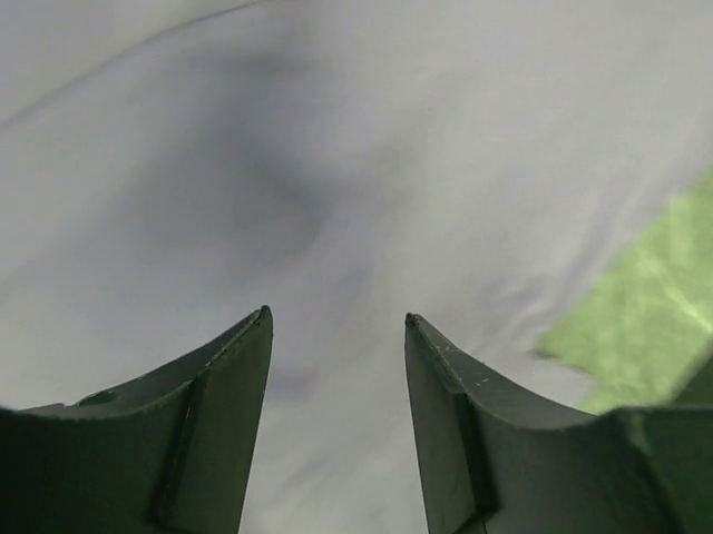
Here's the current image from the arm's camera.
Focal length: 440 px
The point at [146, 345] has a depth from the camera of 19.5cm.
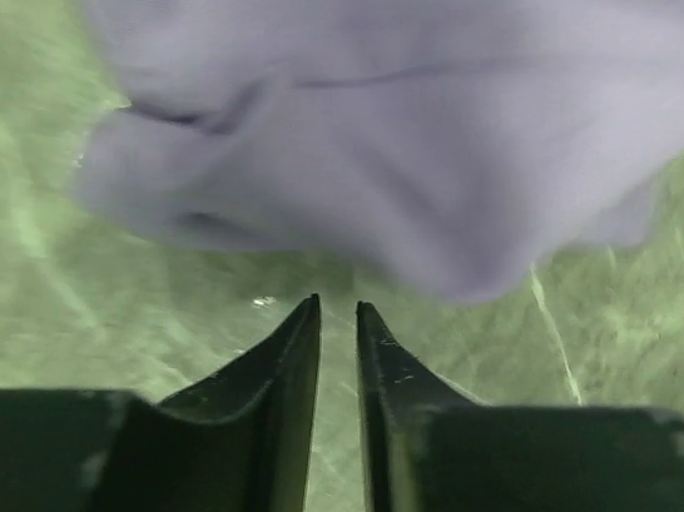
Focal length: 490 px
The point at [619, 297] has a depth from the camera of 18.5cm.
